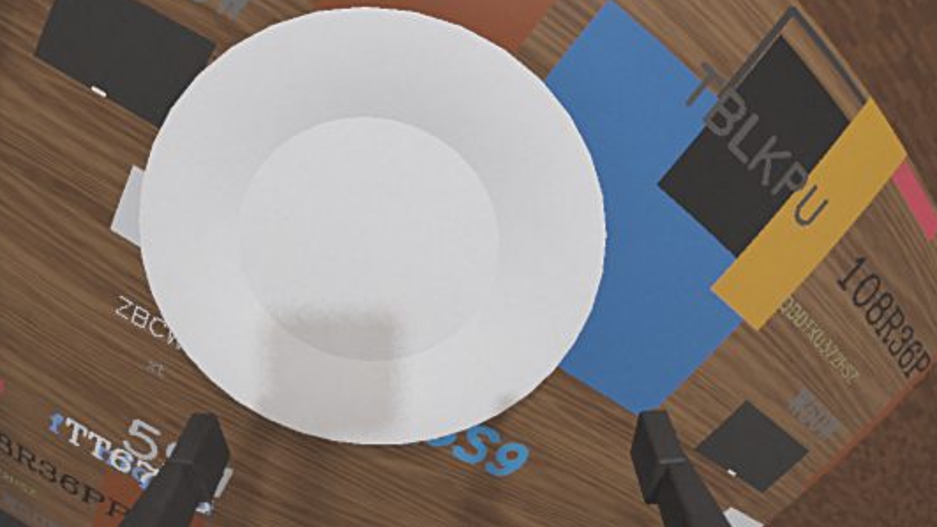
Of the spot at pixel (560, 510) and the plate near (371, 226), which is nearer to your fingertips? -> Closer one's the plate near (371, 226).
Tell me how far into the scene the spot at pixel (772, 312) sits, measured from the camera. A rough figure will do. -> Roughly 26 cm.
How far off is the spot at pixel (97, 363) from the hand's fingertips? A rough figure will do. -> It measures 24 cm.
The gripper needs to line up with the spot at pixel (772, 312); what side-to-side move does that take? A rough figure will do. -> Approximately 17 cm to the right.
